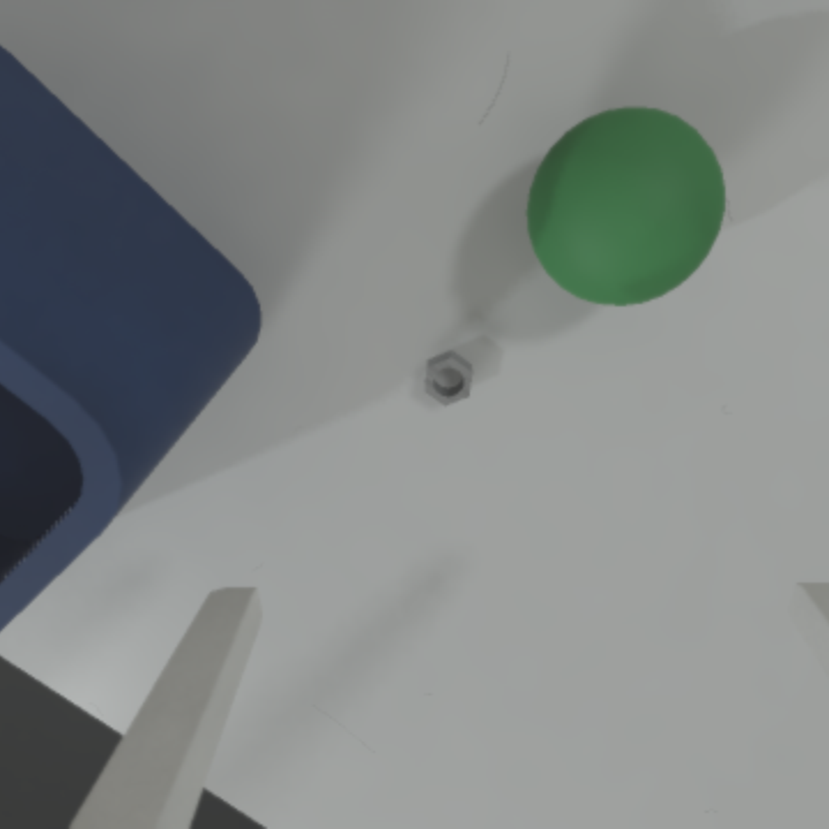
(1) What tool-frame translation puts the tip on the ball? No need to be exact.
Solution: Right: 1 inch, up: 2 inches, forward: 2 inches
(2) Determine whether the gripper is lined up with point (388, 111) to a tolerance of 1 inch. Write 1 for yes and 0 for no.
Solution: 0
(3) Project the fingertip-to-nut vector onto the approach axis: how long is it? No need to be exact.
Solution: Around 3 inches
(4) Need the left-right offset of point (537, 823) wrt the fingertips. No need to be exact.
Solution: Right: 1 inch
